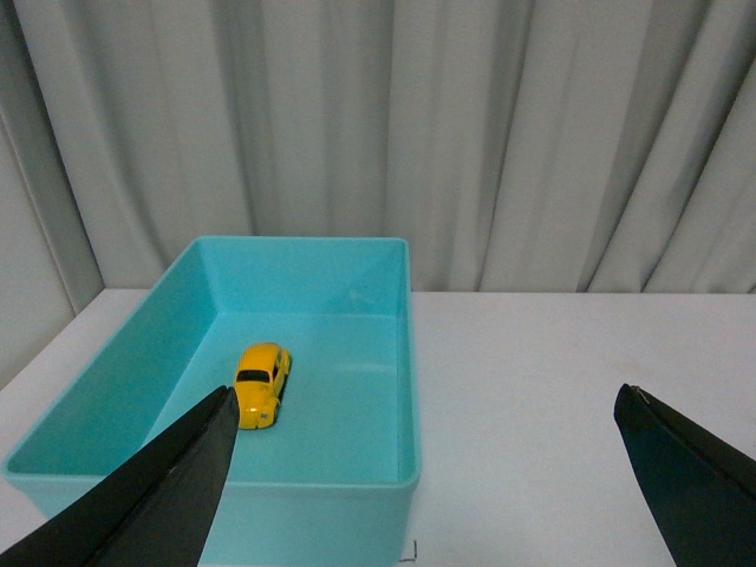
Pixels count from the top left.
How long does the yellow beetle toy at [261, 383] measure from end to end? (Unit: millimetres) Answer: Somewhere around 79 millimetres.
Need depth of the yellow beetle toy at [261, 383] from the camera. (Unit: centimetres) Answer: Maybe 40.2 centimetres.
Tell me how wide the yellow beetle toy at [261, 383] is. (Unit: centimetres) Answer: Somewhere near 4.3 centimetres.
